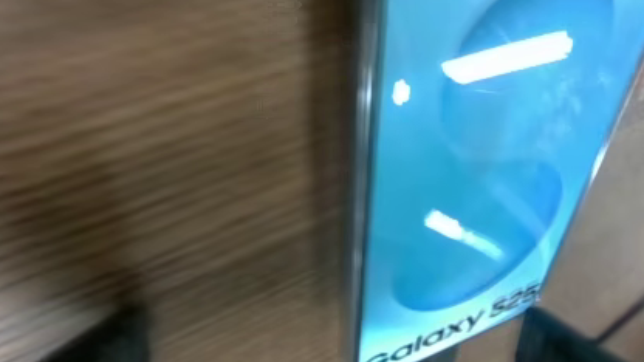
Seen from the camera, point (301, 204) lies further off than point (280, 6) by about 3cm.
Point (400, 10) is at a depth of 7cm.
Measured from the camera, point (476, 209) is 11cm away.
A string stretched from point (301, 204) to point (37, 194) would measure 4cm.
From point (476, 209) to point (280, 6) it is 6cm.
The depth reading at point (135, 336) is 9cm.
